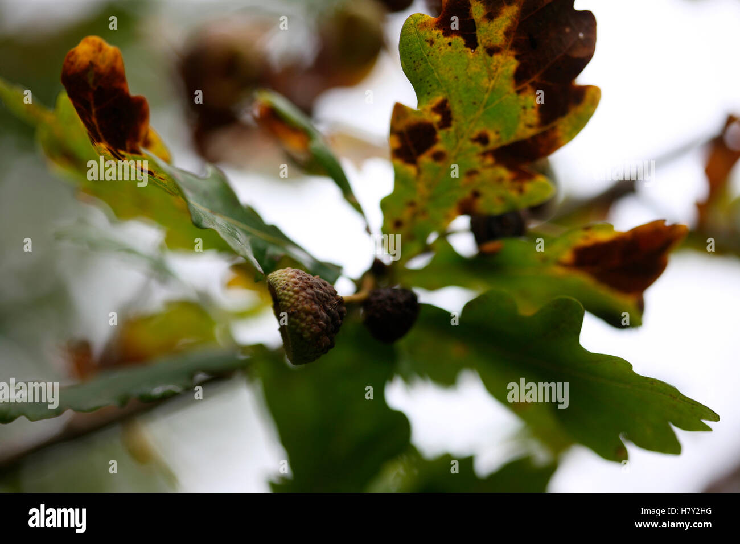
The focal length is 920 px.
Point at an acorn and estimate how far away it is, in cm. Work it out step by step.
Position in the image: (305, 313)
Edge pixels: (291, 268), (318, 357)
Size in the image = √((318 − 291)² + (357 − 268)²) = 93 px
Actual size ≈ 1.6 cm
Depth = focal length × actual size / size in the image = 920 × 1.6 / 93 = 15.8 cm
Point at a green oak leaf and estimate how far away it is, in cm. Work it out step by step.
Position in the image: (550, 362)
Edge pixels: (416, 322), (710, 428)
Size in the image = √((710 − 416)² + (428 − 322)²) = 313 px
Actual size ≈ 6.0 cm
Depth = focal length × actual size / size in the image = 920 × 6.0 / 313 = 17.6 cm
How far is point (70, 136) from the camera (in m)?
0.204
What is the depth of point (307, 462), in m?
0.226
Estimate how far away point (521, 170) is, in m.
0.181
